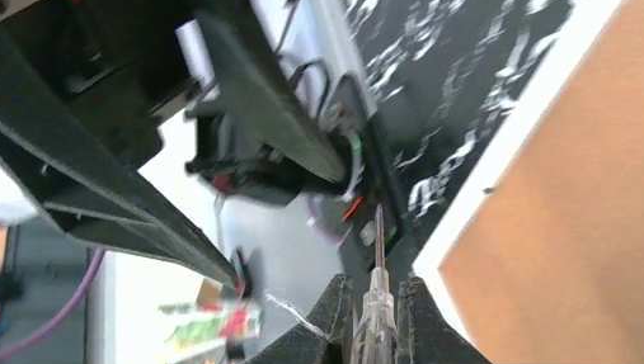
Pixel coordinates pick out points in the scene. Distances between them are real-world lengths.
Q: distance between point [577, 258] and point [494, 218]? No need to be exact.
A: It's about 6 centimetres.
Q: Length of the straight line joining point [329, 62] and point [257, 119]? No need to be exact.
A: I get 37 centimetres.
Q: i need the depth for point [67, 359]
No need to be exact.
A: Somewhere near 214 centimetres.
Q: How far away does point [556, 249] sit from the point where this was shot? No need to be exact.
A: It's roughly 27 centimetres from the lens.
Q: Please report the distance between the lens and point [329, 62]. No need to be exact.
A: Point [329, 62] sits about 62 centimetres away.
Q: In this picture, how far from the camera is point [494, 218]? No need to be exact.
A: Roughly 31 centimetres.
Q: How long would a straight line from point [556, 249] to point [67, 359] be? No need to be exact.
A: Looks like 223 centimetres.
